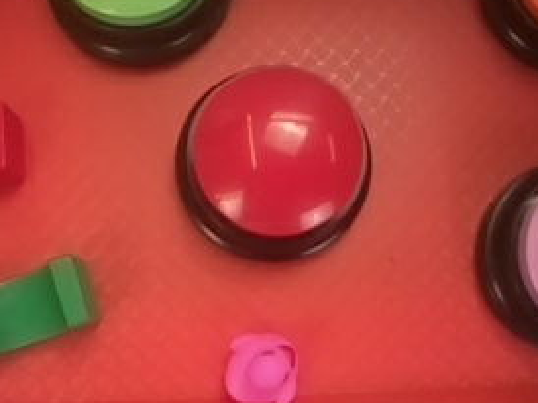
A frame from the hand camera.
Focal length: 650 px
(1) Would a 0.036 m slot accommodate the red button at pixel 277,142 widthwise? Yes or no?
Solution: No.
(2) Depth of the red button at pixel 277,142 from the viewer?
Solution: 272 mm.
